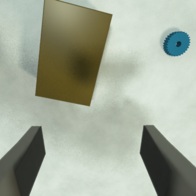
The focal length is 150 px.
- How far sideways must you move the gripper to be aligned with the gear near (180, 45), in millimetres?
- 99 mm to the right
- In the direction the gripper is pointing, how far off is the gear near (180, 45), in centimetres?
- Roughly 9.6 cm
